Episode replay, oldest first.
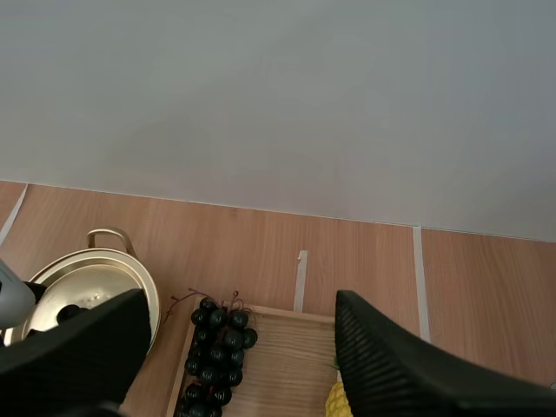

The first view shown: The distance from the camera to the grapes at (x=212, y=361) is 364 mm.
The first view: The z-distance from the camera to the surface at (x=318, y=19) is 239 mm.
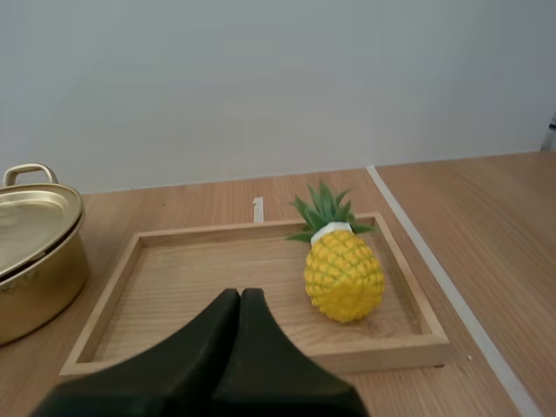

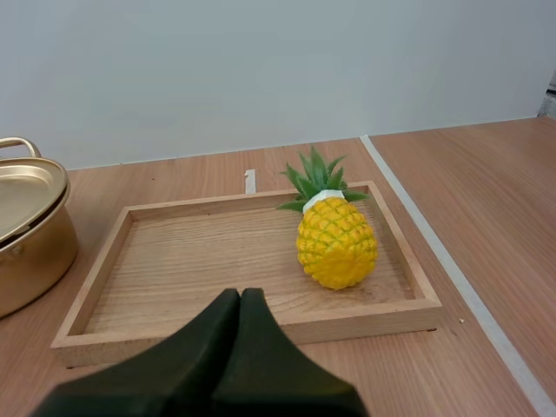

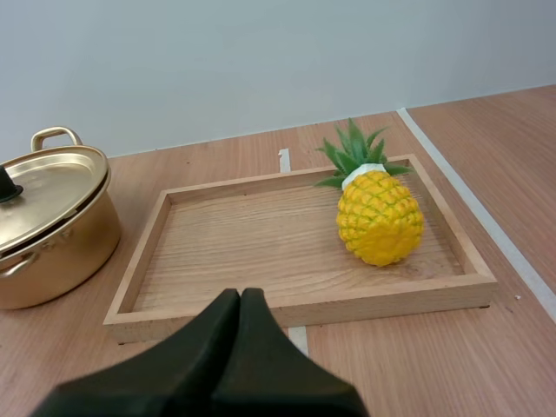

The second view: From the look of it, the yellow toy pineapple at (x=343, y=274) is 229 mm from the camera.
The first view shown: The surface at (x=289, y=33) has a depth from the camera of 252 mm.
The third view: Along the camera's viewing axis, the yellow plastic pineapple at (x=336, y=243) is 224 mm out.
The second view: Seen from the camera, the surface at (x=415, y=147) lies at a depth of 482 mm.
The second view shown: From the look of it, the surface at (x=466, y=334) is 250 mm from the camera.
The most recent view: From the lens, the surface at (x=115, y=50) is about 404 mm away.
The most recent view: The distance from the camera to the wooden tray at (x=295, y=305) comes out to 218 mm.
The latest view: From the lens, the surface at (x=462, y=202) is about 299 mm away.
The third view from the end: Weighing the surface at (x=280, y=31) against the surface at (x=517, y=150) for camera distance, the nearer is the surface at (x=280, y=31).
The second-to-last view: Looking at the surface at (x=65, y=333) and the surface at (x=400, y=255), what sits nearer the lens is the surface at (x=65, y=333).
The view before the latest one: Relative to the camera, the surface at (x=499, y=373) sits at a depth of 204 mm.
